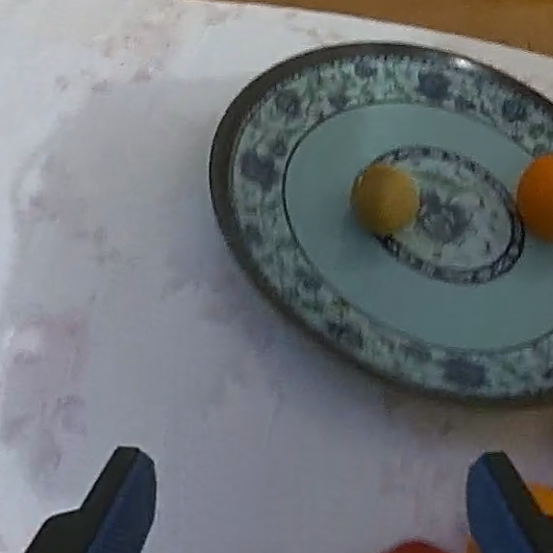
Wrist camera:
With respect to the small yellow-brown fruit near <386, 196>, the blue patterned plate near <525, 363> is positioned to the right in the frame.
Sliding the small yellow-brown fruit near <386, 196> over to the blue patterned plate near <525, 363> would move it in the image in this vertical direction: down.
